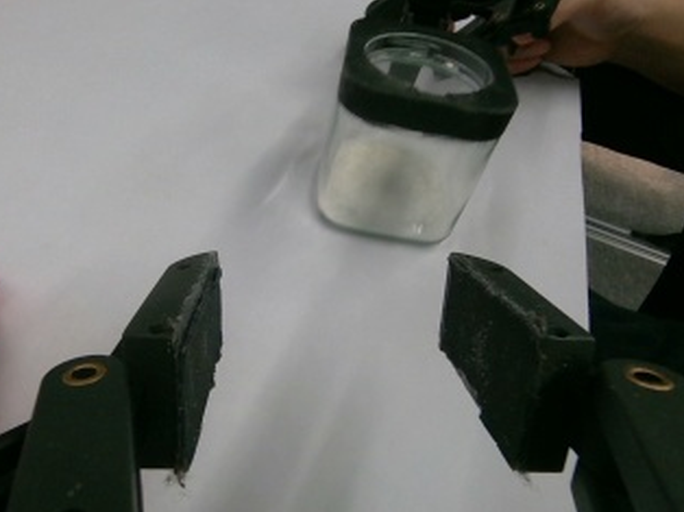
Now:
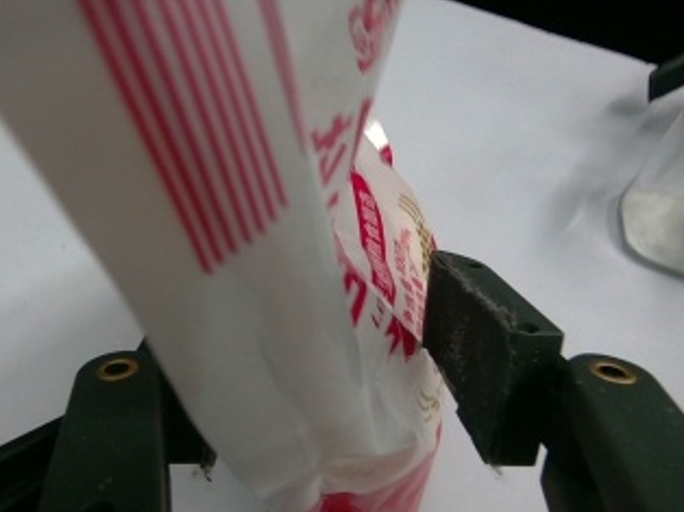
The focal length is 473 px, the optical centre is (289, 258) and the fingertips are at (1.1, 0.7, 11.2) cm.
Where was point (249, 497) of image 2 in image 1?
out of view
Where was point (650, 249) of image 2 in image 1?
[341, 212]
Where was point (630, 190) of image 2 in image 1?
[328, 147]
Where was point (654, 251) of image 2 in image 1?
[345, 214]
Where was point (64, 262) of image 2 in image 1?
out of view
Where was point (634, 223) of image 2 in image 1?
[330, 184]
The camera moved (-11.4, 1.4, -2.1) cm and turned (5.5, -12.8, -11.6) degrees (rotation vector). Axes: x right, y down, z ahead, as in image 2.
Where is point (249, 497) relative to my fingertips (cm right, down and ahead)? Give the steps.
Match in image 1: out of view, so can't triangulate
Depth ≈ 14.9 cm
Right of the camera = (x - centre x) × depth / focal length = (249 - 289) × 14.9 / 473 = -1.3 cm
Down from the camera = (y - centre y) × depth / focal length = (497 - 258) × 14.9 / 473 = 7.5 cm
From the fingertips = (right, down, depth) - fingertips = (-1.3, 7.5, 14.9) - (1.1, 0.7, 11.2) = (-2.4, 6.8, 3.7) cm
Between the fingers? no
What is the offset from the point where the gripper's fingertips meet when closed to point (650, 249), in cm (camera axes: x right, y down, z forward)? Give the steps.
Match in image 1: (341, 212)
Lens distortion: small
Without the rotation = (341, 212) rotated by (-5.5, 12.8, 11.6) degrees = (456, 279)
Shift in x = 456 - 650 = -194 px
Pixels from centre = 456 - 289 = 167 px
Depth = (focal length × move right - pixels from centre × move ahead) / shift = (473 × (-11.4) - 167 × (-2.1)) / (-194) = (-5392.2 - (-350.7)) / (-194) = -5041.5 / (-194) = 26.0 cm
Right of the camera ≈ 20.0 cm
Down from the camera ≈ -0.5 cm
From the fingertips = (right, down, depth) - fingertips = (20.0, -0.5, 26.0) - (1.1, 0.7, 11.2) = (18.9, -1.2, 14.8) cm
Between the fingers? no
